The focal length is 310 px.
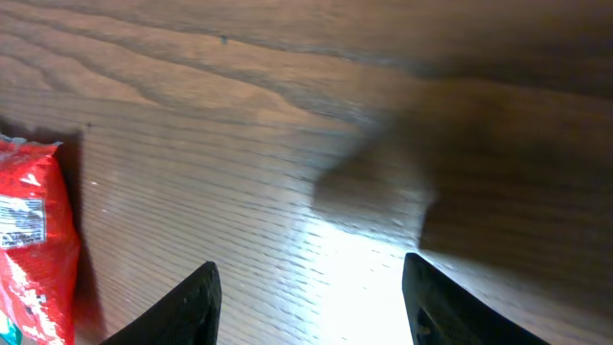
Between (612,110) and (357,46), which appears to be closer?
(612,110)

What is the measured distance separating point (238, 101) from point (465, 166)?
0.289 feet

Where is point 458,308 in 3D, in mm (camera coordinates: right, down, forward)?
(32, 28, 63)

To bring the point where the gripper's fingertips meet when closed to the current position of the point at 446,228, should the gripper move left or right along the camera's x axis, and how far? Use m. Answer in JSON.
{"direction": "right", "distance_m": 0.046}

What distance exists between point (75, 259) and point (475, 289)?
235 millimetres

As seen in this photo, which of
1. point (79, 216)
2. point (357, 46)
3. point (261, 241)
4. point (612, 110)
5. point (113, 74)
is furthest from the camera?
point (79, 216)

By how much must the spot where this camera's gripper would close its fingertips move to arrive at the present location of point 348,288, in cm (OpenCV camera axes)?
(1.7, 1.1, 2.6)

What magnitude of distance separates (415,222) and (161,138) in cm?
12.4

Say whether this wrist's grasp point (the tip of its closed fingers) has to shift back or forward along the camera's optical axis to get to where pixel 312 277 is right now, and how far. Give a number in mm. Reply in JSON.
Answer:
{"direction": "forward", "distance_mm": 32}

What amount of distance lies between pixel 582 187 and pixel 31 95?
288mm

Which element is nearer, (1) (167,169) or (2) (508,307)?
(2) (508,307)

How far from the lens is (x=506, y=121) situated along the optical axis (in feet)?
0.29

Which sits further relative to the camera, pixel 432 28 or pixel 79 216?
pixel 79 216

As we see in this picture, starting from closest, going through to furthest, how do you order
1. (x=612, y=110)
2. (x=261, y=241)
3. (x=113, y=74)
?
(x=612, y=110) < (x=261, y=241) < (x=113, y=74)

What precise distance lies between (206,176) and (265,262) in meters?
0.05

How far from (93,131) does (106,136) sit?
0.01 metres

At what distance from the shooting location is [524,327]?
9.4 cm

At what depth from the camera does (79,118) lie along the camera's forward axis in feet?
0.60

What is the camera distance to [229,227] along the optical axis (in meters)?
0.14

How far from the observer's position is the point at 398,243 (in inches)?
4.26

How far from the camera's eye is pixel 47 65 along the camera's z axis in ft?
0.62

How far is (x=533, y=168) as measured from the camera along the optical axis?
8.7 centimetres

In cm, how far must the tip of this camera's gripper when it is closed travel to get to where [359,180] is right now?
4.1

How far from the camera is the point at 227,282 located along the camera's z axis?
5.92 inches

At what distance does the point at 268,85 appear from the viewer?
0.397ft

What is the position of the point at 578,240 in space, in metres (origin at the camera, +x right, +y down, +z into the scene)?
(0.076, 0.019, 0.084)

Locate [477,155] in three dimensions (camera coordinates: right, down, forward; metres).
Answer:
(0.052, -0.005, 0.092)
